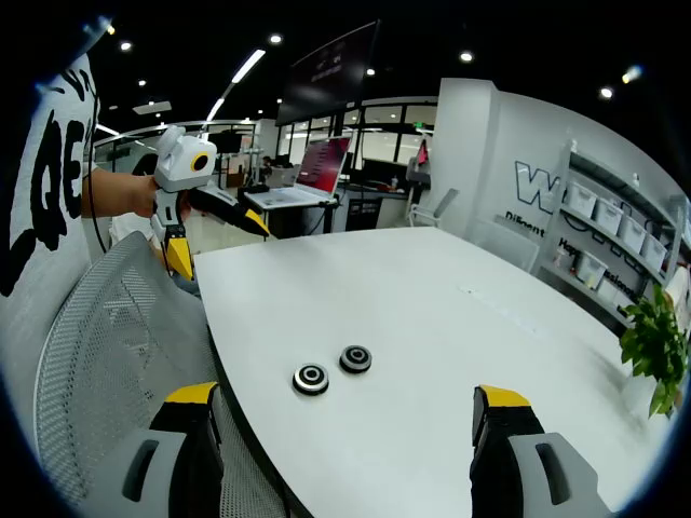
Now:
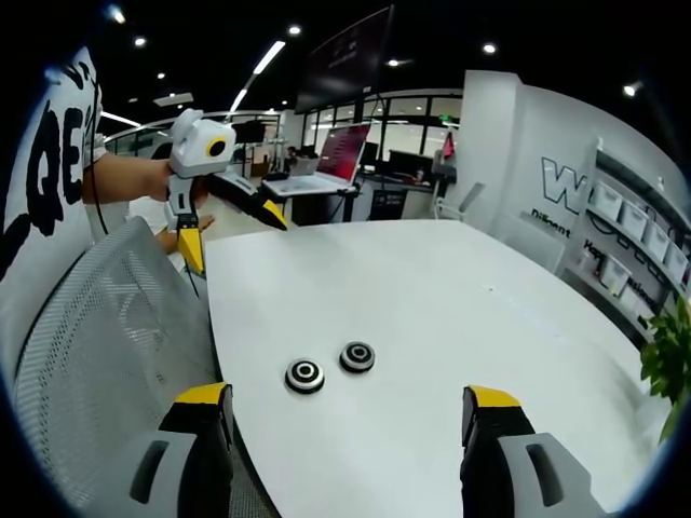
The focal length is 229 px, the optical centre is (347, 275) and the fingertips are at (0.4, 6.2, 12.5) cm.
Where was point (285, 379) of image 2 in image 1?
[293, 382]
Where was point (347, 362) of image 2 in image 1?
[347, 363]
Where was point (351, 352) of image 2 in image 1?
[350, 354]
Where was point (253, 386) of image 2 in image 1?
[263, 391]
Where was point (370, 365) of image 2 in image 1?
[368, 365]
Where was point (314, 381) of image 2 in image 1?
[320, 384]
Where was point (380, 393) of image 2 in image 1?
[380, 392]
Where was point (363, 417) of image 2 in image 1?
[366, 413]
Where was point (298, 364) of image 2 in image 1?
[304, 368]
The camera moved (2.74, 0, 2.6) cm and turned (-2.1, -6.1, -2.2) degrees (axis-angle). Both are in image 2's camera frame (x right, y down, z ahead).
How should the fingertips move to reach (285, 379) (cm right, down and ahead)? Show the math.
Match in image 1: (293, 382)
Lens distortion: small
Corrected for the turn = (293, 382) rotated by (2.1, 6.1, 2.2) degrees = (315, 368)
Shift in x = 315 - 285 = 30 px
Pixels from centre = 315 - 347 = -32 px
Depth = (focal length * move right - pixels from centre * move ahead) / shift = (229 * 2.74 - (-32) * 2.6) / 30 = (627.46 - (-83.2)) / 30 = 710.66 / 30 = 23.7 cm
Right of the camera: about -7.2 cm
Down from the camera: about 12.0 cm
Offset = (right, down, depth) - fingertips = (-7.2, 12.0, 23.7) - (0.4, 6.2, 12.5) = (-7.6, 5.8, 11.2) cm
If I closed now, would that point be between the fingertips? no
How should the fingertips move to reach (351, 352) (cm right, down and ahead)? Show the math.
Match in image 1: (350, 354)
Lens distortion: small
Corrected for the turn = (350, 354) rotated by (2.1, 6.1, 2.2) degrees = (371, 346)
Shift in x = 371 - 351 = 20 px
Pixels from centre = 371 - 347 = 24 px
Depth = (focal length * move right - pixels from centre * move ahead) / shift = (229 * 2.74 - 24 * 2.6) / 20 = (627.46 - 62.4) / 20 = 565.06 / 20 = 28.3 cm
Right of the camera: about 0.4 cm
Down from the camera: about 9.9 cm
Offset = (right, down, depth) - fingertips = (0.4, 9.9, 28.3) - (0.4, 6.2, 12.5) = (0.0, 3.7, 15.8) cm
If I closed now, would that point be between the fingertips? no
